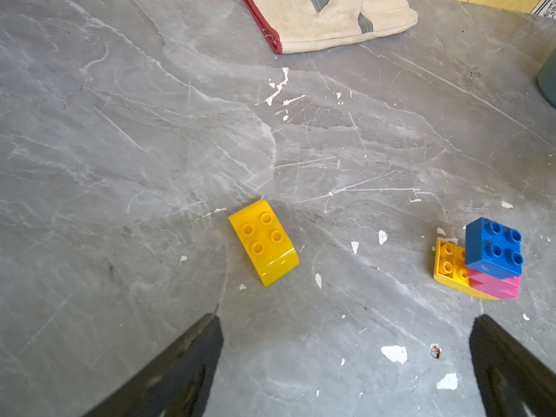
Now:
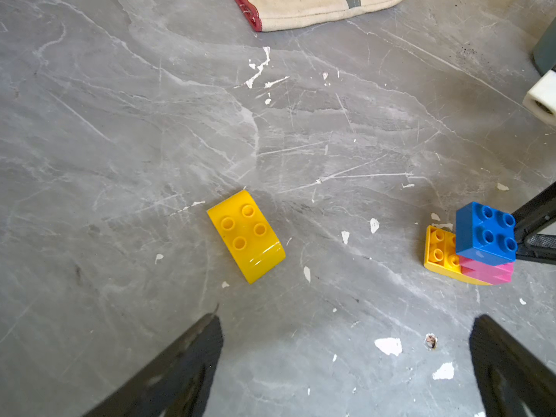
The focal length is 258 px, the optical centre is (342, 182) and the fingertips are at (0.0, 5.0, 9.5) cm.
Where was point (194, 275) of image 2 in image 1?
[214, 277]
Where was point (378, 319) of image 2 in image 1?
[385, 327]
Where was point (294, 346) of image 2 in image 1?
[305, 348]
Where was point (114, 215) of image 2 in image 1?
[145, 218]
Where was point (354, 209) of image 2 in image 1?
[364, 220]
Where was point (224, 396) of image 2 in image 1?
[238, 393]
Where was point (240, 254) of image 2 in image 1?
[258, 258]
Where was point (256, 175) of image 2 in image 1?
[273, 185]
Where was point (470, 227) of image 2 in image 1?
[478, 241]
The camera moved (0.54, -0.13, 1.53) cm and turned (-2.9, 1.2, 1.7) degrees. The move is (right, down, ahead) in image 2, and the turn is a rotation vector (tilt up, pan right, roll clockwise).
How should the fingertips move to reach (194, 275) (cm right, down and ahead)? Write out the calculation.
In image 1: (214, 277)
Lens distortion: small
Corrected for the turn = (214, 277) rotated by (2.9, -1.2, -1.7) degrees = (212, 267)
Shift in x = 212 − 194 = 18 px
Pixels from centre = 212 − 342 = -130 px
Depth = (focal length × move right − pixels from centre × move ahead) / shift = (258 × 0.54 − (-130) × 1.53) / 18 = (139.32 − (-198.9)) / 18 = 338.22 / 18 = 18.8 cm
Right of the camera ≈ -10.8 cm
Down from the camera ≈ 6.4 cm
Offset = (right, down, depth) − fingertips = (-10.8, 6.4, 18.8) − (0.0, 5.0, 9.5) = (-10.8, 1.4, 9.3) cm
Would closing now pinch that exact spot? no
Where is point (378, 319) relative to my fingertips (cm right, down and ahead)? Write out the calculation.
In image 1: (385, 327)
Lens distortion: small, but non-square pixels can throw off triangulation
Depth by eye ≈ 20.6 cm
Right of the camera ≈ 2.9 cm
Down from the camera ≈ 10.2 cm
Offset = (right, down, depth) − fingertips = (2.9, 10.2, 20.6) − (0.0, 5.0, 9.5) = (2.9, 5.2, 11.1) cm
Would closing now pinch that exact spot? no
